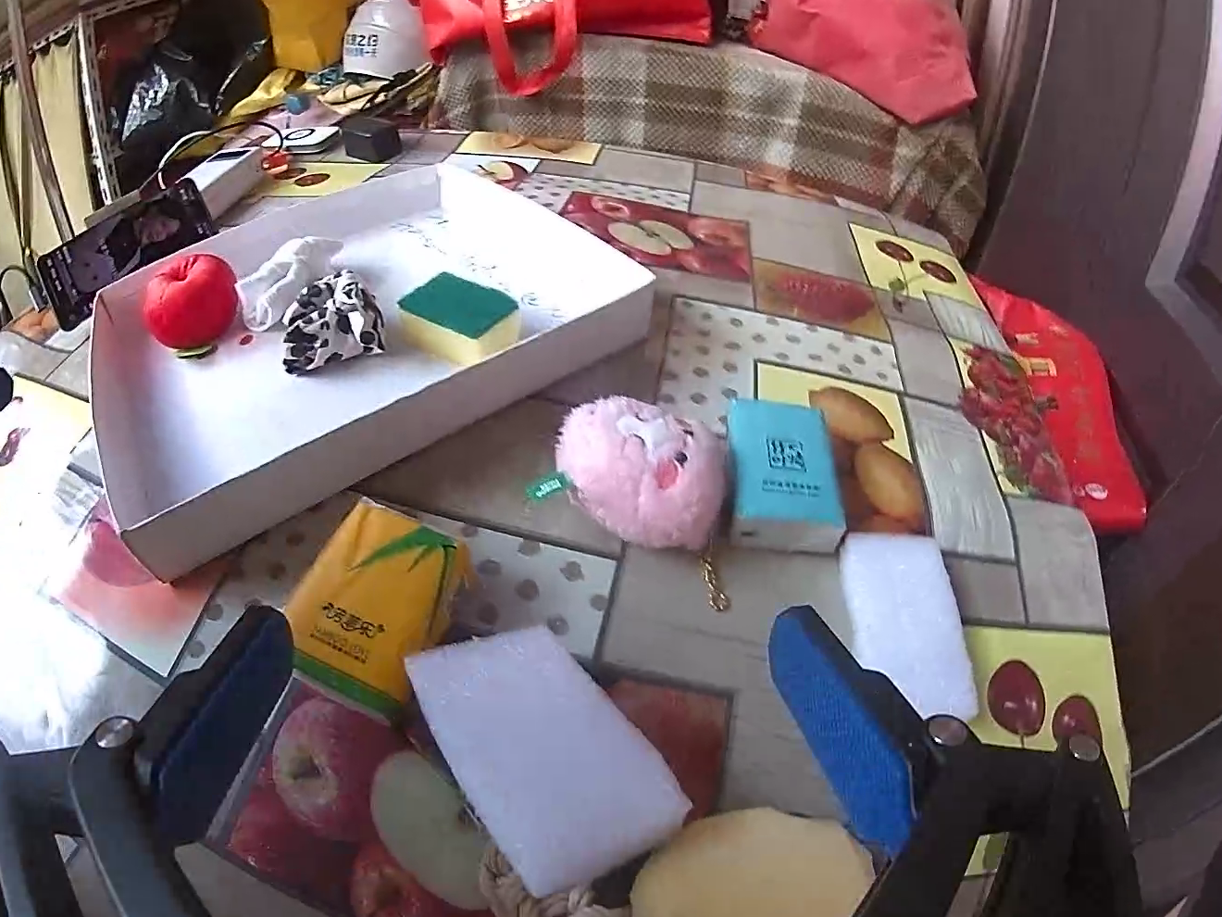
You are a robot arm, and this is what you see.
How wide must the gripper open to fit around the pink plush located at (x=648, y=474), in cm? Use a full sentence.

Width-wise, the pink plush located at (x=648, y=474) comes in at 7.1 cm.

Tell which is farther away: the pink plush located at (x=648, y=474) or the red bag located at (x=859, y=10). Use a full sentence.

Depth comparison of the pink plush located at (x=648, y=474) and the red bag located at (x=859, y=10): the farther is the red bag.

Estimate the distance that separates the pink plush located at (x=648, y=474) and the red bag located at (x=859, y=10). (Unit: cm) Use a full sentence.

The vector from the pink plush located at (x=648, y=474) to the red bag located at (x=859, y=10) has a length of 61.8 cm.

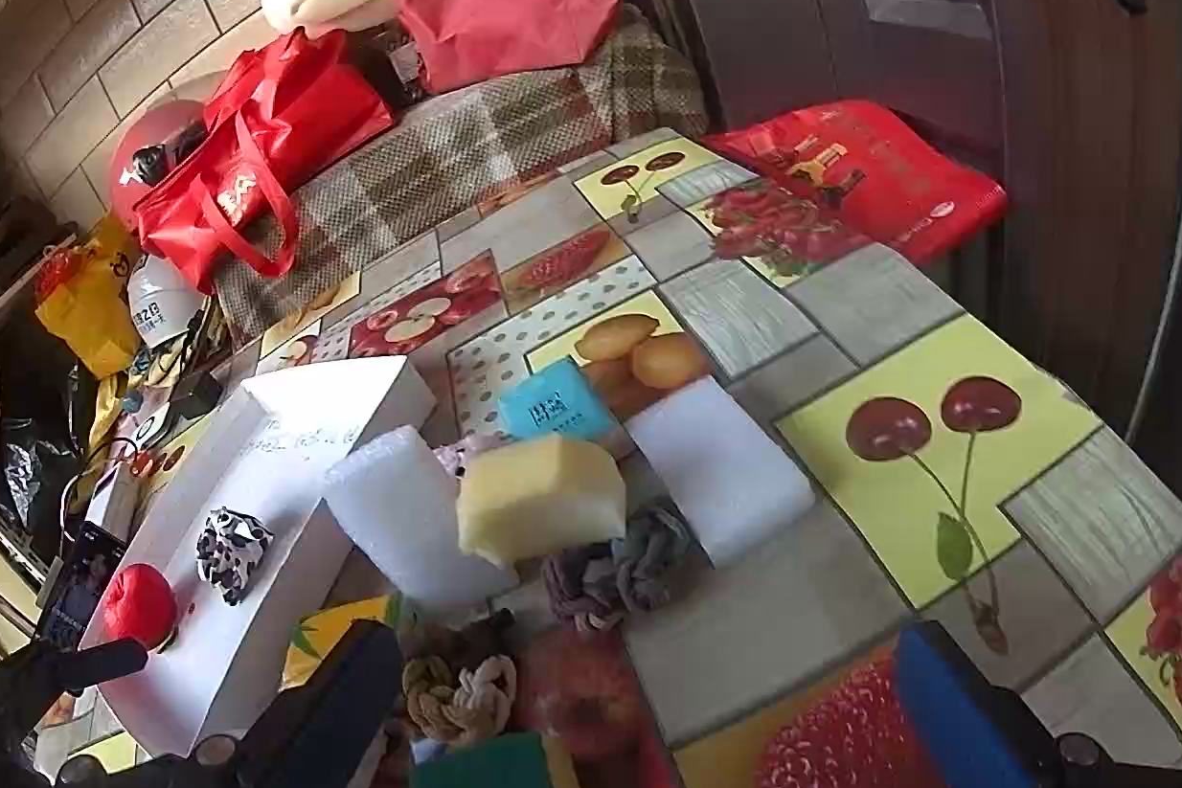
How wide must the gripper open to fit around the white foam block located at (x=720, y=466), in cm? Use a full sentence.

Width-wise, the white foam block located at (x=720, y=466) comes in at 4.9 cm.

